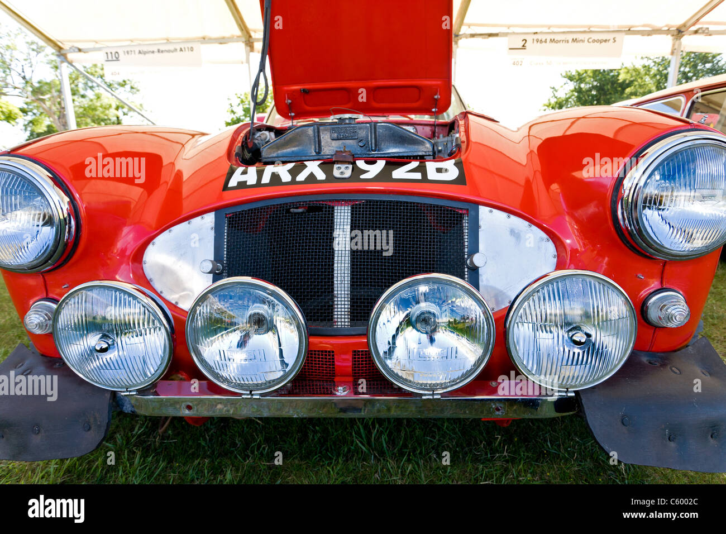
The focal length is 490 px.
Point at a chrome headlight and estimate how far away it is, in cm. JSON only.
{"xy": [430, 333], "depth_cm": 74.4}
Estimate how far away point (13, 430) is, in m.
0.803
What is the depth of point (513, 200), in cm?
89.0
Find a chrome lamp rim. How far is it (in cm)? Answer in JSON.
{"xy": [413, 282], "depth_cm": 71.6}
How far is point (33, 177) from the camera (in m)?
0.846
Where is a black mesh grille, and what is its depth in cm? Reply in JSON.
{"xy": [328, 256], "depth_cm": 89.3}
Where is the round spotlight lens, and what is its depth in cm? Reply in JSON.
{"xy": [570, 330], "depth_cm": 74.4}
